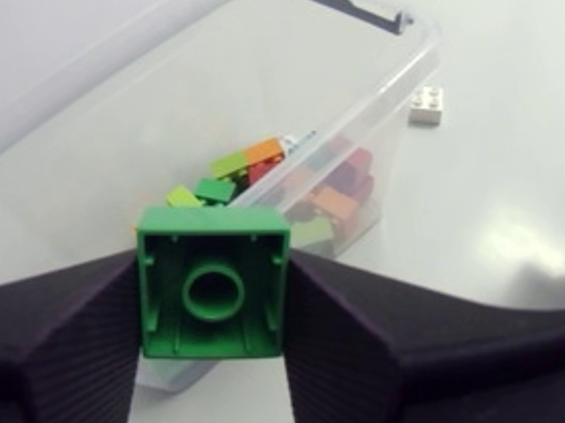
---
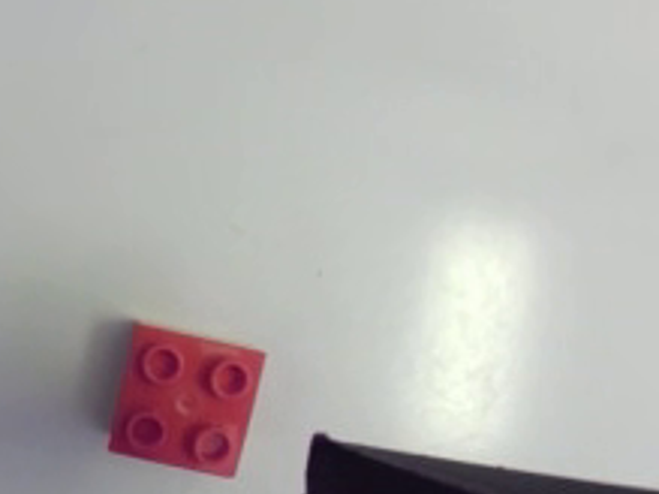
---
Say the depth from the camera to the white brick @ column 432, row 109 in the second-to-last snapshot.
0.41 metres
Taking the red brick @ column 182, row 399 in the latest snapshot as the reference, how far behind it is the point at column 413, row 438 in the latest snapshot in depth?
0.03 metres
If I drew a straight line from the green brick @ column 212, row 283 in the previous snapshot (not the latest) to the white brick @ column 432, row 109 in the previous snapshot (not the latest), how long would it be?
0.36 metres
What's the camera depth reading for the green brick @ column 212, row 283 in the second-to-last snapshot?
0.10 metres
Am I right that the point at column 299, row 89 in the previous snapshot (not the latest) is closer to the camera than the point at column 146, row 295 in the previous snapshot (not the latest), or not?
no
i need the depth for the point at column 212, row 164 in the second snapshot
0.18 metres
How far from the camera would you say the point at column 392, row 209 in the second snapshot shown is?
0.19 metres
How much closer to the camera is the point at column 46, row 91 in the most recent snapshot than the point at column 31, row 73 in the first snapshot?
0.31 metres
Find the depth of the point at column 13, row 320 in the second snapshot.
0.16 metres
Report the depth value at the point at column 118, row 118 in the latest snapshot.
0.17 metres
